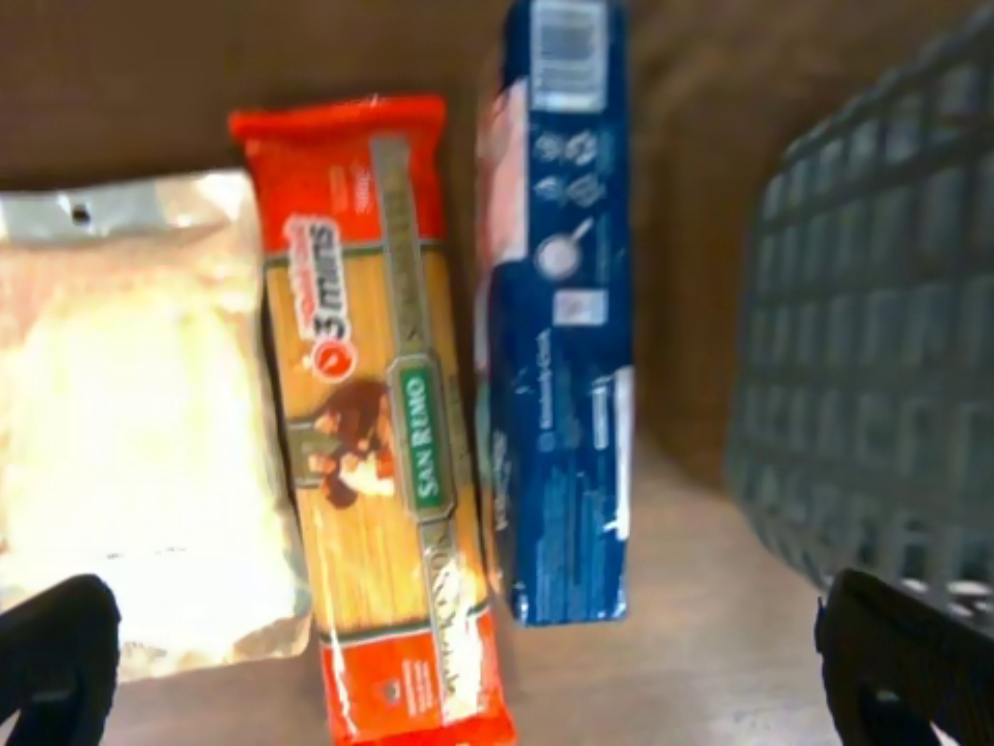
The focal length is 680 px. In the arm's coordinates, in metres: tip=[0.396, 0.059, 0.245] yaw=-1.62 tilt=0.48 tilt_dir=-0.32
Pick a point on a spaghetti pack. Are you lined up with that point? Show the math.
Spaghetti pack: at (386, 415)
Spot straight below the gripper: (421, 445)
Offset right in the picture ~ -0.017 m
Offset up in the picture ~ 0.014 m
Picture right, in the arm's axes = (cos(yaw), sin(yaw)) = (cos(-1.62), sin(-1.62)) = (-0.049, -0.999)
Picture up, in the arm's axes = (-sin(yaw), cos(yaw)) = (0.999, -0.049)
Move = offset right * picture right + offset up * picture up = -0.017 * (-0.049, -0.999) + 0.014 * (0.999, -0.049) = (0.015, 0.016) m
New position = tip + move = (0.396, 0.059) + (0.015, 0.016) = (0.411, 0.075) m
Length of the move = sqrt(0.015**2 + 0.016**2) = 0.022 m
Lined up (within 0.02 m)? 0.022 >= 0.02, so no
